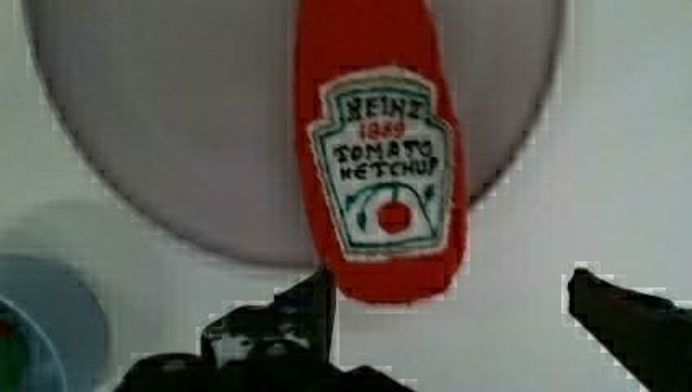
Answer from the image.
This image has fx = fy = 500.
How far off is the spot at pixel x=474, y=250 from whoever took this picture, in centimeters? 24.4
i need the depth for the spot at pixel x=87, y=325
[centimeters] 23.6
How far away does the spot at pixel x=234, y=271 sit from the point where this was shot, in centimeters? 24.3
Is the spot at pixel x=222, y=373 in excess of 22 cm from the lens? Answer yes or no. no
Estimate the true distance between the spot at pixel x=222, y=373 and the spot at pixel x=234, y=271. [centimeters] 14.6
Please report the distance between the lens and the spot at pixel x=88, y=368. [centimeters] 23.2
